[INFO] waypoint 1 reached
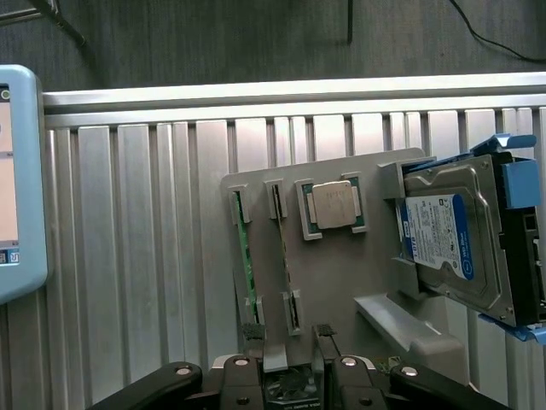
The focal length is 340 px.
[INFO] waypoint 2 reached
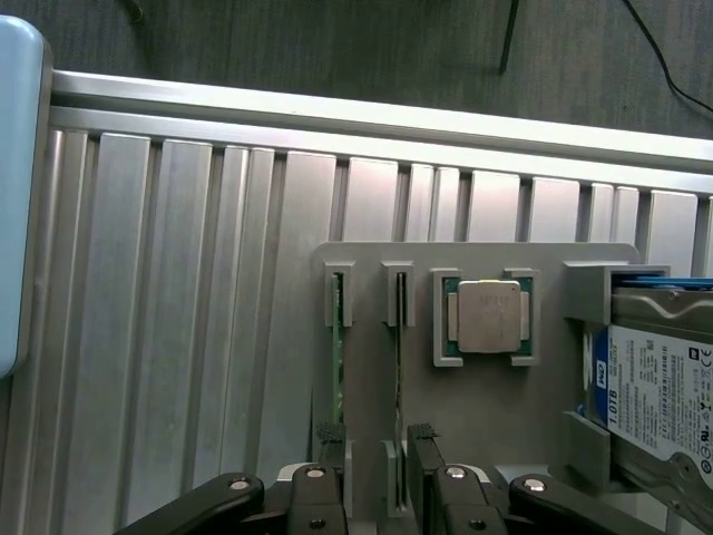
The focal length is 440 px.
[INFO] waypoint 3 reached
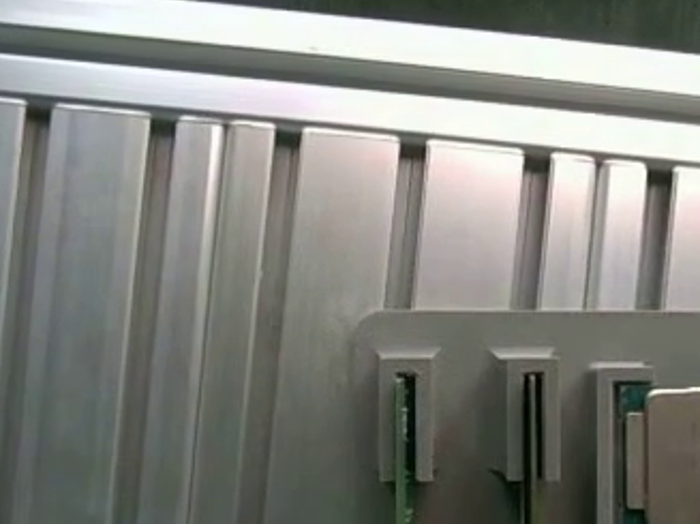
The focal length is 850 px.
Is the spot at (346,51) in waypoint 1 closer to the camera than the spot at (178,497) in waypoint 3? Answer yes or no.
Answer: no
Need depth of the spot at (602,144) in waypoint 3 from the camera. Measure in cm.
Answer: 26.9 cm
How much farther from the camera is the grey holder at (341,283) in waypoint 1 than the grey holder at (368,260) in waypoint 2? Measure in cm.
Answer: 6.3 cm
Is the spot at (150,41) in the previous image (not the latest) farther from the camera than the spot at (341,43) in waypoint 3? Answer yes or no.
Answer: yes
